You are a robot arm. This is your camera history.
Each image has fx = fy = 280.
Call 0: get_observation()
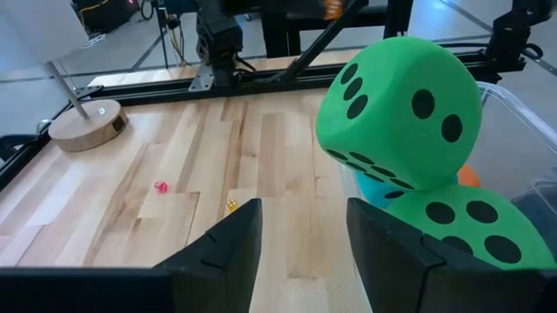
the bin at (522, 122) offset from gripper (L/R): Right by 0.218 m.
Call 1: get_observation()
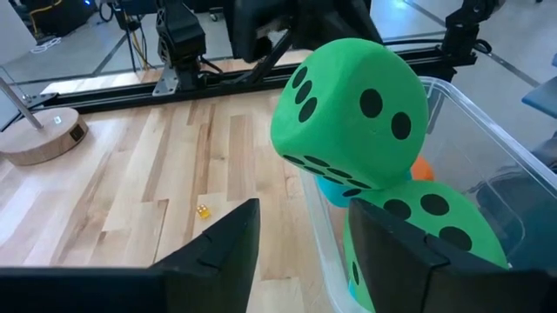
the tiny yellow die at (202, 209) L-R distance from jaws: Left by 0.122 m.
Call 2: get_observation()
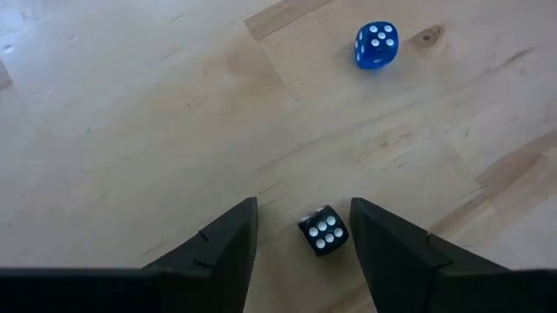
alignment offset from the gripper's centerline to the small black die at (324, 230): Right by 0.005 m, down by 0.002 m.
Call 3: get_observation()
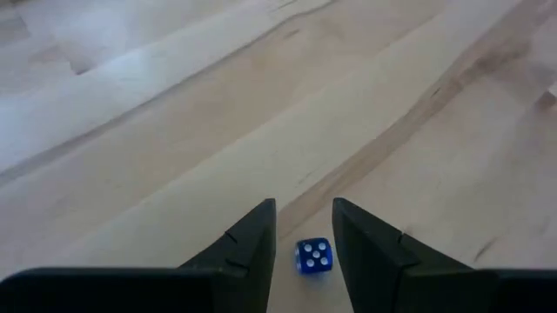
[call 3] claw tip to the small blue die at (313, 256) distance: 0.024 m.
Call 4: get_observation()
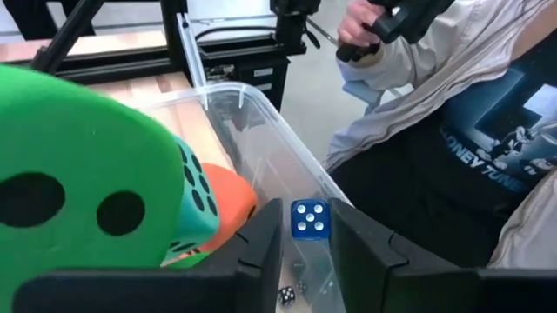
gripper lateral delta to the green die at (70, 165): Left by 0.079 m.
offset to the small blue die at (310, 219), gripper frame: Right by 0.001 m, down by 0.002 m, back by 0.005 m.
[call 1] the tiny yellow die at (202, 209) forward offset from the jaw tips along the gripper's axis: 0.253 m.
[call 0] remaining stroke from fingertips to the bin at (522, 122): 0.164 m.
